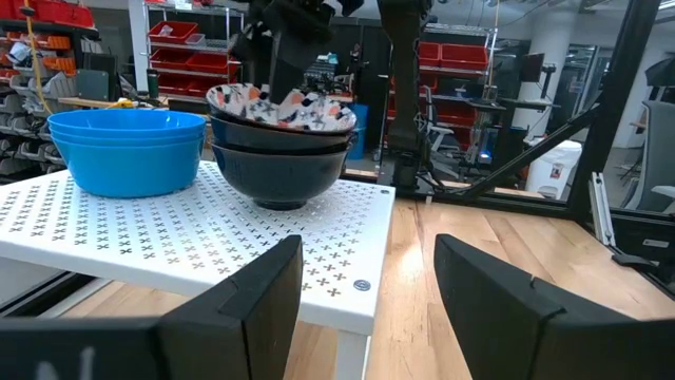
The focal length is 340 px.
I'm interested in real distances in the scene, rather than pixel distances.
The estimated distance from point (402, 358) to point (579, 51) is 503.3 centimetres.
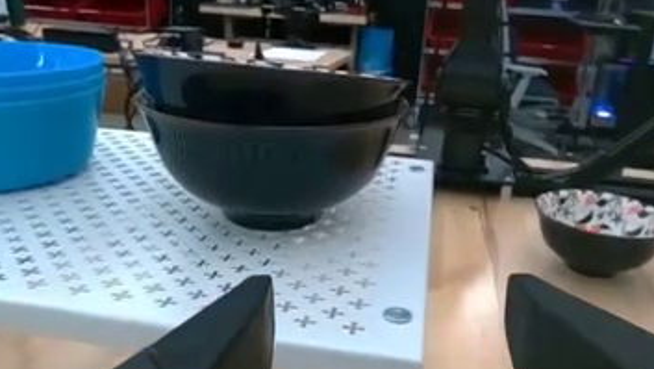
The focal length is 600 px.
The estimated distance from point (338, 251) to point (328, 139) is 5.0 centimetres.
